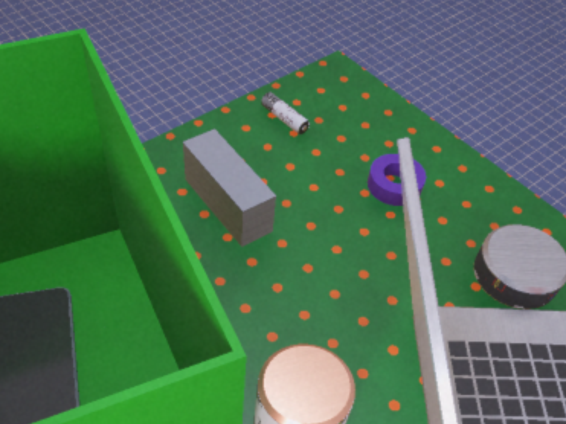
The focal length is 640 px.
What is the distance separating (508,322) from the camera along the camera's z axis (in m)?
0.59

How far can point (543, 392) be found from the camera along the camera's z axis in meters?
0.55

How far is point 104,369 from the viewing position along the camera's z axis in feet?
1.76

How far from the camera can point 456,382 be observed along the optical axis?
546 millimetres

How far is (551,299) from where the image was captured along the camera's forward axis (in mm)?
620

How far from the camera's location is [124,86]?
7.380 feet

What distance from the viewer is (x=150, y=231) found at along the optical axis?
1.497 feet

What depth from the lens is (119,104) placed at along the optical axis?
438mm

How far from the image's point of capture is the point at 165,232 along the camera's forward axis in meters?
0.40
